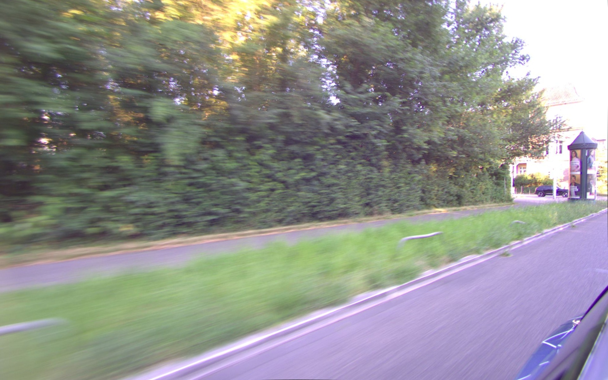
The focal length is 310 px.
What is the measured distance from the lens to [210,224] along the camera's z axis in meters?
8.54

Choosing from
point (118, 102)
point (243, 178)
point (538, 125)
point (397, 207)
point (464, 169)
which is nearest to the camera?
point (118, 102)

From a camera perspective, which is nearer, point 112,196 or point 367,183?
point 112,196

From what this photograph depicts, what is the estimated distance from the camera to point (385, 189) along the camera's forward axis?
42.6ft

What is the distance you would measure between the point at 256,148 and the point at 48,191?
5046mm

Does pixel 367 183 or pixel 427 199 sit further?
pixel 427 199

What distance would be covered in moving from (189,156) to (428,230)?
589cm

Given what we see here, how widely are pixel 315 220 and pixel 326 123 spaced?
311 cm

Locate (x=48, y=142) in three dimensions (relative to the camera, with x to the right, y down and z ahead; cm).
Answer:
(-553, -93, 691)

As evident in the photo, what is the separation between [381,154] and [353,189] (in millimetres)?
1923

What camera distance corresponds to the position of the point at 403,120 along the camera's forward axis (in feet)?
43.9

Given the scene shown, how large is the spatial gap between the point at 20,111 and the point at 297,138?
732cm

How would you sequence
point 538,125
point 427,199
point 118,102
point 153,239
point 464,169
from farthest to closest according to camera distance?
point 538,125, point 464,169, point 427,199, point 153,239, point 118,102

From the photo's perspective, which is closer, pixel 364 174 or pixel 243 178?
pixel 243 178

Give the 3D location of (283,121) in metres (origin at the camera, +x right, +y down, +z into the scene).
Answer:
(-0.48, -1.89, 9.50)

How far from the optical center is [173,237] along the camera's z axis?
7.79m

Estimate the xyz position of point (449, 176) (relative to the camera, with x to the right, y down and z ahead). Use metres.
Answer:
(9.94, -0.63, 20.87)

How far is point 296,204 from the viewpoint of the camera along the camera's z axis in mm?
9911

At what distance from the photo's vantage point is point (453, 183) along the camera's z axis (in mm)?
18957

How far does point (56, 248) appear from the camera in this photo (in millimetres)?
6428

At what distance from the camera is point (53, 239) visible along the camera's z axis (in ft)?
21.8

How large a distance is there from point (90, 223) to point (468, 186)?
1934 cm

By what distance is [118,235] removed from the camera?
738cm
